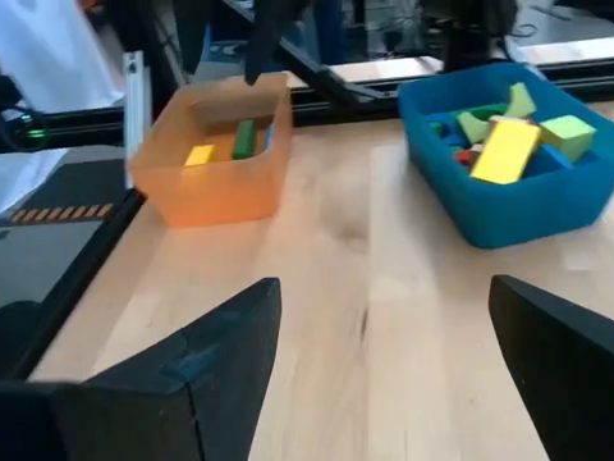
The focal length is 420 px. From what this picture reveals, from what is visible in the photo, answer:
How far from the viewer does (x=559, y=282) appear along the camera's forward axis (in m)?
0.267

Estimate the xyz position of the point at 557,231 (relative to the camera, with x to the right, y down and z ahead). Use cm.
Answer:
(18.7, 0.0, 29.3)

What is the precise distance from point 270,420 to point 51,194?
2298mm

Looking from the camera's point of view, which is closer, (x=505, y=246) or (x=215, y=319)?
(x=215, y=319)

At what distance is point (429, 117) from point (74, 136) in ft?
1.467

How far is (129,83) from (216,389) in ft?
1.567

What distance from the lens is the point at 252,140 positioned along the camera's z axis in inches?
18.12

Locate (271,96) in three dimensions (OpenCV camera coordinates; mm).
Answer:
(-38, -148, 461)

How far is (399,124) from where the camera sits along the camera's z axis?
1.524ft

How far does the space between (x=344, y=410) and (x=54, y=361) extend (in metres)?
0.212

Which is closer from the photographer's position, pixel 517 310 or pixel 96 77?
pixel 517 310

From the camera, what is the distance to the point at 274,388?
0.264 m

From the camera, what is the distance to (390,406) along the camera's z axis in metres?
0.240

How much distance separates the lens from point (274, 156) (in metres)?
0.363

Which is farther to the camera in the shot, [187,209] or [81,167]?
[81,167]

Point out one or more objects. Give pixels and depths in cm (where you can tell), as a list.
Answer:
- green block (243, 137): 45.5 cm
- blue tray (516, 147): 27.5 cm
- yellow block (198, 155)

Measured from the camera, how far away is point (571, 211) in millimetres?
280

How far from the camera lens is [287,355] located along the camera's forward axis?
27.9cm
